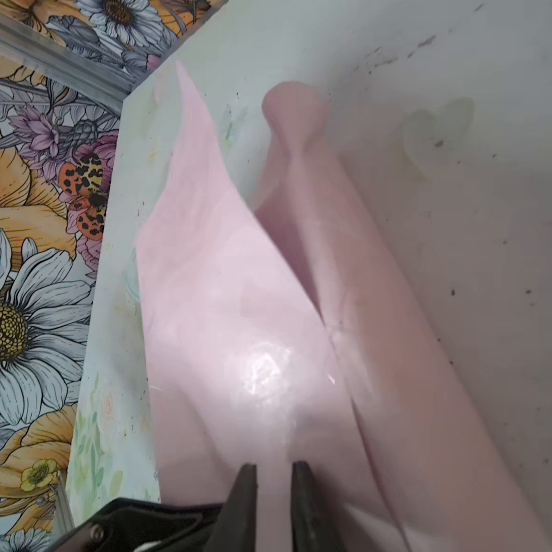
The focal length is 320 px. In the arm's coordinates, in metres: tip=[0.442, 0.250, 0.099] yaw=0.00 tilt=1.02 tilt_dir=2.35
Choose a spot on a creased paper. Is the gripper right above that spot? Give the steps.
Creased paper: pixel (231, 293)
Spot straight below the gripper: (403, 436)
Error right in the image: about -0.010 m
Error up in the image: about 0.053 m
Image right, in the arm's axes = (cos(yaw), sin(yaw)) = (cos(0.00), sin(0.00)) = (1.000, 0.000)
Image up, in the arm's axes = (-sin(yaw), cos(yaw)) = (0.000, 1.000)
Move = error right * image right + error up * image up = -0.010 * (1.000, 0.000) + 0.053 * (0.000, 1.000) = (-0.010, 0.053) m
Target = tip + move = (0.442, 0.250) + (-0.010, 0.053) = (0.432, 0.303) m
Distance to move = sqrt((-0.010)^2 + 0.053^2) = 0.054 m
Lined up (within 0.02 m)? 0.054 >= 0.02, so no
